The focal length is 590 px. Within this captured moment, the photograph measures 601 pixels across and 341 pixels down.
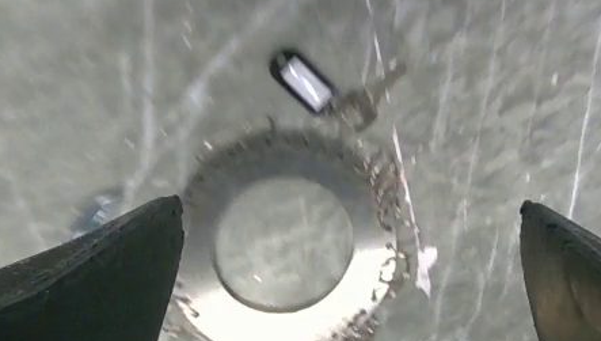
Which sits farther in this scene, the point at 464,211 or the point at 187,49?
the point at 464,211

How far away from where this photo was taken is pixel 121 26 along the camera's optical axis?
34.3 centimetres

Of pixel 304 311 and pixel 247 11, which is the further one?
pixel 304 311

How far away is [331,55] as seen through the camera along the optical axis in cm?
35.7

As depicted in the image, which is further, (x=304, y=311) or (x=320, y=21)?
(x=304, y=311)

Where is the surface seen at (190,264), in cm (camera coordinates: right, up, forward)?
(-6.4, -5.6, 36.6)

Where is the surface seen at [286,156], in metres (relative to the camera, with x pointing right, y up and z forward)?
(-0.007, 0.009, 0.362)

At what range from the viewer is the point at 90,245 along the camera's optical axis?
0.116 m

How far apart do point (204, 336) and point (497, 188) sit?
20.9 cm

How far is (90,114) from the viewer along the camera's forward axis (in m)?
0.348

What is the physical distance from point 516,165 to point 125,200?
9.71 inches

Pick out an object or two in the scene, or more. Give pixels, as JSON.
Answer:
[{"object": "ring", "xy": [284, 249]}]

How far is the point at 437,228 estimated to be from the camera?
37.8 centimetres

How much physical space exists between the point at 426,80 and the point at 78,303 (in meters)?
0.297

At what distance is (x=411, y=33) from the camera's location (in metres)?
0.359

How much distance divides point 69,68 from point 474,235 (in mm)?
267

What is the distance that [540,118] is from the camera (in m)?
0.376

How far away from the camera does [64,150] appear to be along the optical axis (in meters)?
0.349
